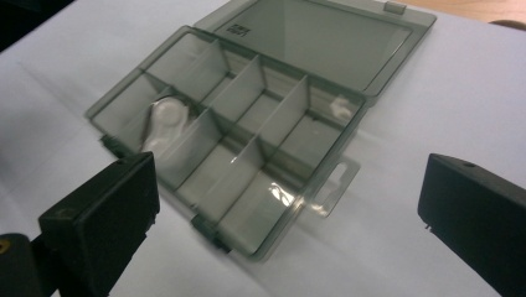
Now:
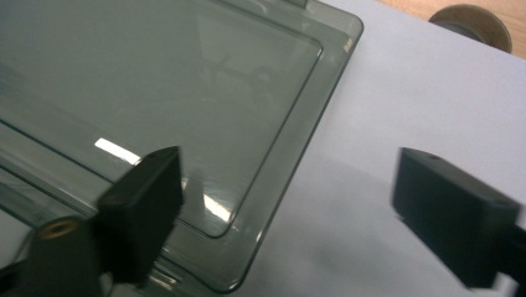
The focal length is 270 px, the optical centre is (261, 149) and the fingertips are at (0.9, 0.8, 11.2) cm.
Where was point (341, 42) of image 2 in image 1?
[423, 28]
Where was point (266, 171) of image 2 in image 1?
[378, 81]
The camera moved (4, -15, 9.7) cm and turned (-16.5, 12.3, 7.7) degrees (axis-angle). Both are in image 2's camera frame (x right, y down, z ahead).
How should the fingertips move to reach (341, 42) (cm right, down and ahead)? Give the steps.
Same point in image 1: (423, 28)
Lens distortion: small
Corrected for the turn = (423, 28) rotated by (16.5, -12.3, -7.7) degrees = (351, -83)
Parallax in y = -83 − 42 = -125 px
Pixels from centre = -83 − 149 = -232 px
Depth = (focal length × move down − pixels from centre × move ahead) / parallax = (270 × (-15) − (-232) × 9.7) / (-125) = (-4050 − (-2250.4)) / (-125) = -1799.6 / (-125) = 14.4 cm
Right of the camera = (x − centre x) × depth / focal length = (341 − 261) × 14.4 / 270 = 4.3 cm
Down from the camera = (y − centre y) × depth / focal length = (42 − 149) × 14.4 / 270 = -5.7 cm
From the fingertips = (right, down, depth) − fingertips = (4.3, -5.7, 14.4) − (0.9, 0.8, 11.2) = (3.4, -6.5, 3.2) cm
Between the fingers? no
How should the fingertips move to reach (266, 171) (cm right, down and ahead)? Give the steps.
Same point in image 1: (378, 81)
Lens distortion: small
Corrected for the turn = (378, 81) rotated by (16.5, -12.3, -7.7) degrees = (308, -16)
Parallax in y = -16 − 171 = -187 px
Pixels from centre = -16 − 149 = -165 px
Depth = (focal length × move down − pixels from centre × move ahead) / parallax = (270 × (-15) − (-165) × 9.7) / (-187) = (-4050 − (-1600.5)) / (-187) = -2449.5 / (-187) = 13.1 cm
Right of the camera = (x − centre x) × depth / focal length = (266 − 261) × 13.1 / 270 = 0.2 cm
Down from the camera = (y − centre y) × depth / focal length = (171 − 149) × 13.1 / 270 = 1.1 cm
From the fingertips = (right, down, depth) − fingertips = (0.2, 1.1, 13.1) − (0.9, 0.8, 11.2) = (-0.7, 0.3, 1.9) cm
Between the fingers? no
